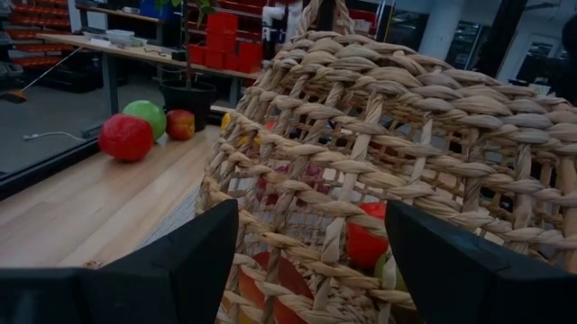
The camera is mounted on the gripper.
* **fingertip distance (the basket @ (357, 77)):** 9.0 centimetres.
